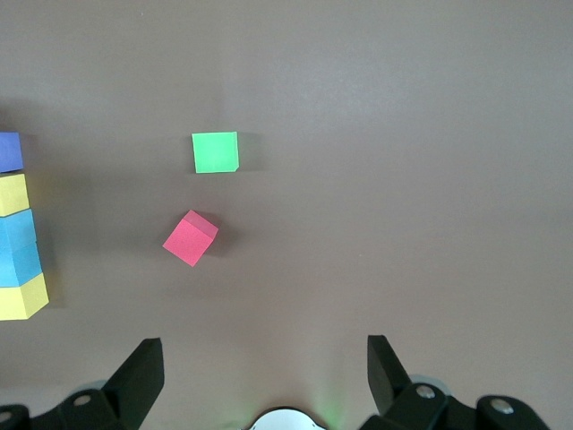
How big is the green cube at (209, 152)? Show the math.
Actual span ≈ 6.5 cm
Endpoints: (194, 153), (237, 151)
Span in the image = √((237 − 194)² + (153 − 151)²) = 43 px
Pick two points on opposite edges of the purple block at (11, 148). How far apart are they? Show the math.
Actual span ≈ 6.0 cm
Endpoints: (11, 133), (11, 170)
Span in the image = 170 − 133 = 37 px
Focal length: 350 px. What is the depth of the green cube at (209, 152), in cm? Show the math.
Distance from the camera = focal length × actual span / span in the image = 350 × 6.5 / 43 = 52.9 cm
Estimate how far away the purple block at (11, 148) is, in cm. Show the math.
Distance from the camera = focal length × actual span / span in the image = 350 × 6.0 / 37 = 56.8 cm
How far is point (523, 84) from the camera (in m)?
0.575
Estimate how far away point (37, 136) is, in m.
0.566
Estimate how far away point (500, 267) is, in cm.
66.0
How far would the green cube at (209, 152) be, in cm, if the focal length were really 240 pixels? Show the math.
Distance from the camera = focal length × actual span / span in the image = 240 × 6.5 / 43 = 36.3 cm
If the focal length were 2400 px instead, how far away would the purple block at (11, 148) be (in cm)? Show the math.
Distance from the camera = focal length × actual span / span in the image = 2400 × 6.0 / 37 = 389.2 cm
